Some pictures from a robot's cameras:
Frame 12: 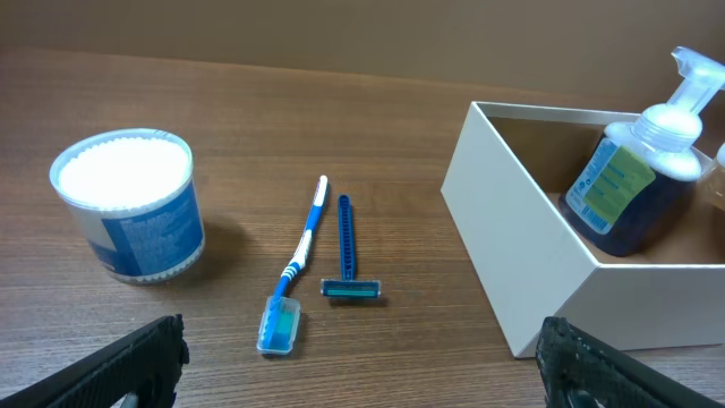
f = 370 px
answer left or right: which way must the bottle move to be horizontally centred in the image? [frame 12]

left

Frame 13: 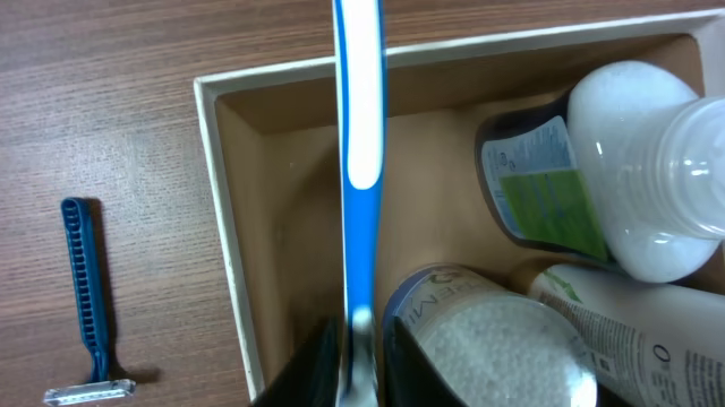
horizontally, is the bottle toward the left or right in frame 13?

right

